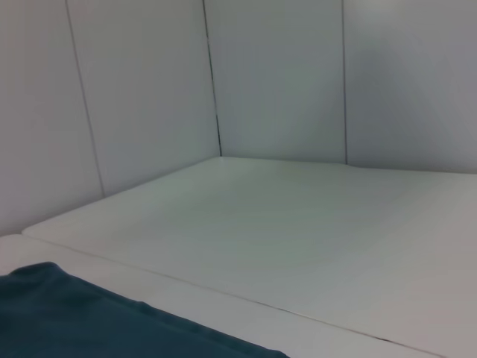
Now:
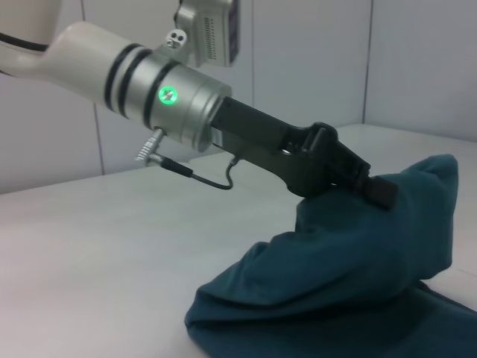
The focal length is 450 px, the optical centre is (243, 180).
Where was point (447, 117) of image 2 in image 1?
[297, 141]
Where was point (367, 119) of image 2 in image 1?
[224, 150]
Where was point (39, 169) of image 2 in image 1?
out of view
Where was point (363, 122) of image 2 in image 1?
[220, 155]
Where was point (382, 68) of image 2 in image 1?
[229, 100]
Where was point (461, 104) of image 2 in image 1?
[307, 127]
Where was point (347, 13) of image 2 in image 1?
[184, 48]
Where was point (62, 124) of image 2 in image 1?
out of view
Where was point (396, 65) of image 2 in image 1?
[241, 95]
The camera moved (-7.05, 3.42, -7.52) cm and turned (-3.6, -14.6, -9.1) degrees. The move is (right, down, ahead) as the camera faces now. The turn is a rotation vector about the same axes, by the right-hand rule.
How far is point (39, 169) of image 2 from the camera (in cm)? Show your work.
Same point in image 1: out of view, so can't triangulate
Depth ≈ 88.0 cm
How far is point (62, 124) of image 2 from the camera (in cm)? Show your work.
Same point in image 1: out of view, so can't triangulate
Depth ≈ 87.8 cm
